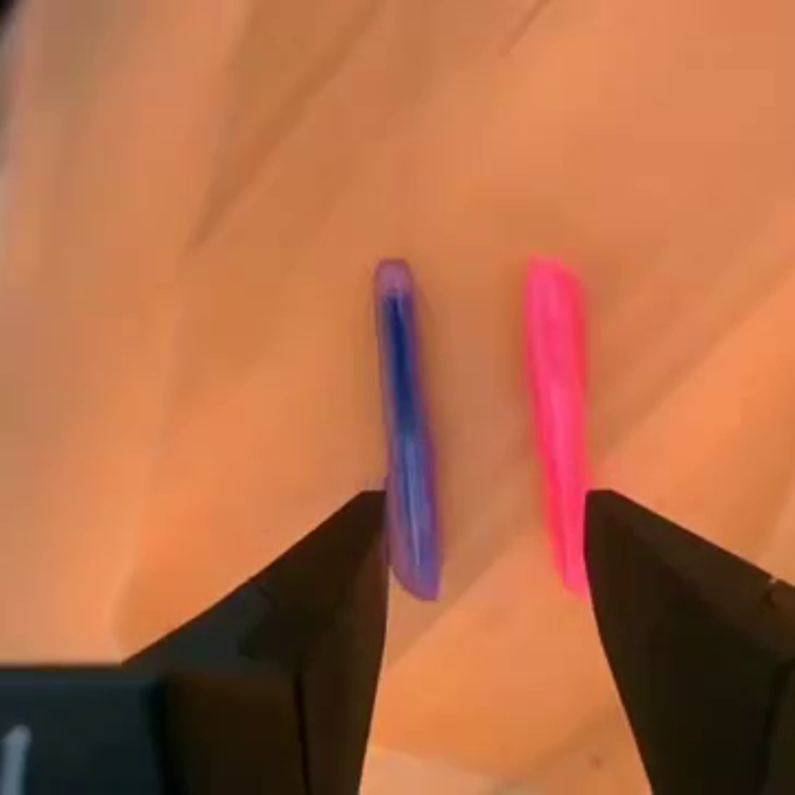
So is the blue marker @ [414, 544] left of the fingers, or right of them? left
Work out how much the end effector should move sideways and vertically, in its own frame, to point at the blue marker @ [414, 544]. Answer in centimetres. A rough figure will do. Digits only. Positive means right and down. (-1, 4)
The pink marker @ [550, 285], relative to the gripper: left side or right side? right
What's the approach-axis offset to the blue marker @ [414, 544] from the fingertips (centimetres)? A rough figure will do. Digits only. 7
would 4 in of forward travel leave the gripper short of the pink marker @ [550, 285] no
